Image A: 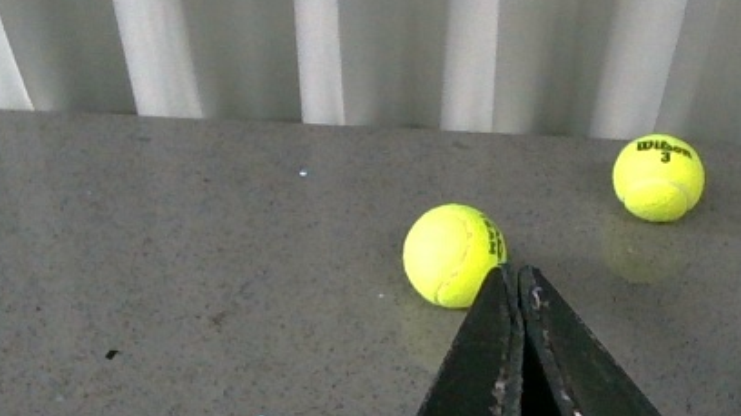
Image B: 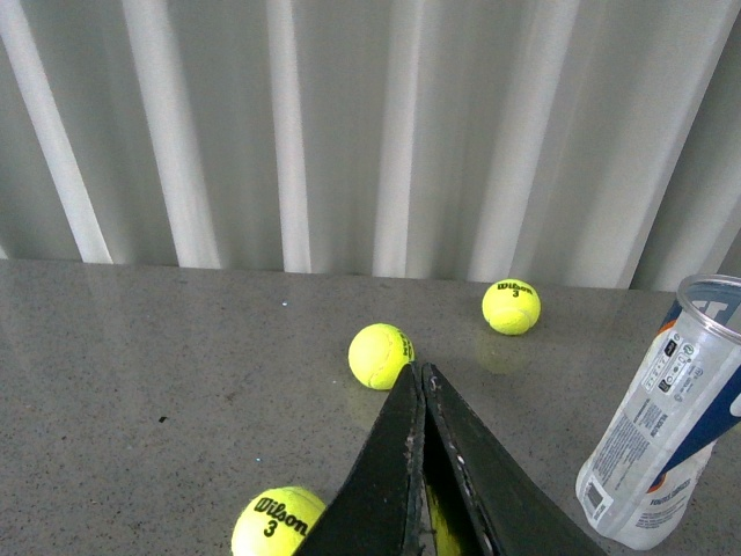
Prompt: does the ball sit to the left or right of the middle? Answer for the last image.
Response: right

